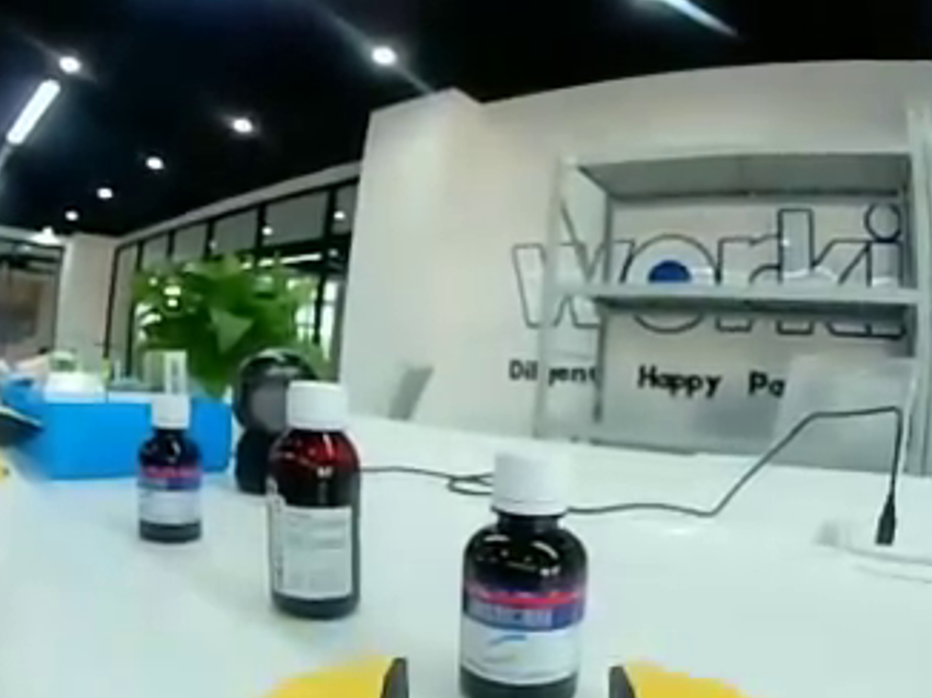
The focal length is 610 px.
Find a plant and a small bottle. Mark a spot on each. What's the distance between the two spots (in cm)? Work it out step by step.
Plant: pixel (215, 313), depth ≈ 80.5 cm
Small bottle: pixel (521, 564), depth ≈ 20.2 cm
Difference across the image ≈ 49.1 cm
Depth difference = 80.5 − 20.2 = 60.3 cm
Straight-line distance = √(difference across the image² + depth difference²) = √(49.1² + 60.3²) = 77.8 cm
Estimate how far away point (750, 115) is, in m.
2.660
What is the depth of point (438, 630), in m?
0.271
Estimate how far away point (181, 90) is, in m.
3.514
